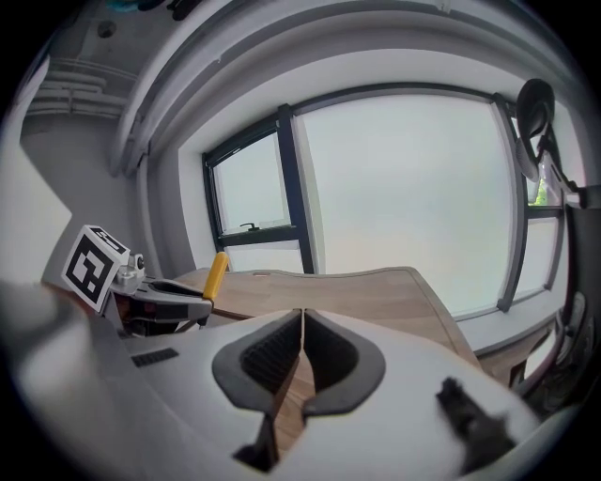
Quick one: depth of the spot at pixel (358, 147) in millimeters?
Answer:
774 mm.
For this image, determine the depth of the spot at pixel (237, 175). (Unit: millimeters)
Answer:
1113 mm.
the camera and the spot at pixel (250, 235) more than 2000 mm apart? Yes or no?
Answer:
No.
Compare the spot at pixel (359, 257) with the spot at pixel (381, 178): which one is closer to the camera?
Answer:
The spot at pixel (381, 178).
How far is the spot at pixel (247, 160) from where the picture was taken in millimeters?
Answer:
1043 mm.
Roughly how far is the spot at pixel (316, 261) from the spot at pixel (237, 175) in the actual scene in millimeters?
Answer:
994 mm.
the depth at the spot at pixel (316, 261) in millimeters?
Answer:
989 mm.
